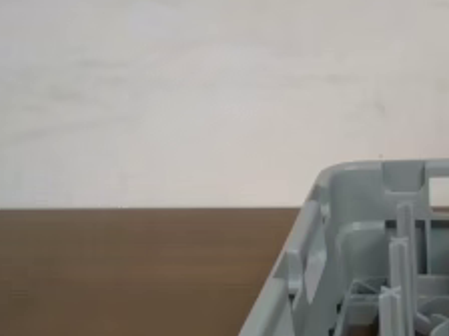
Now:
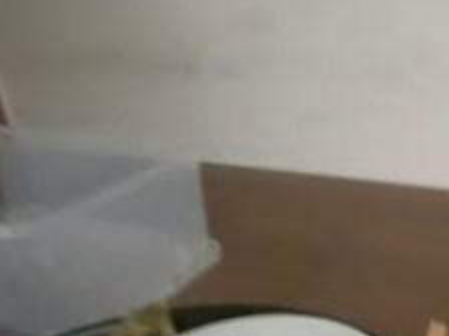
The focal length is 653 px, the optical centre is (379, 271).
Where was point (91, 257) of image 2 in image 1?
out of view
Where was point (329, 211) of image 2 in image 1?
[26, 246]
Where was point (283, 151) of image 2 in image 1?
out of view
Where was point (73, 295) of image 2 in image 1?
out of view
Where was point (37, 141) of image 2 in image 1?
out of view
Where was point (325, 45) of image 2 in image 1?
out of view
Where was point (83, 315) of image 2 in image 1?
out of view
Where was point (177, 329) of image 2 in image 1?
out of view
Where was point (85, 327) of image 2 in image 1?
out of view
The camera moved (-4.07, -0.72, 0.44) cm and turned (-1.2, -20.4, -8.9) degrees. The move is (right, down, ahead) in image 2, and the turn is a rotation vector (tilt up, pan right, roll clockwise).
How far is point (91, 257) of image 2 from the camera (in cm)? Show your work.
Match in image 1: out of view, so can't triangulate
Estimated depth ≈ 46.7 cm
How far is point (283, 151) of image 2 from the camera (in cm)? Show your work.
Match in image 1: out of view, so can't triangulate
Estimated depth ≈ 78.2 cm
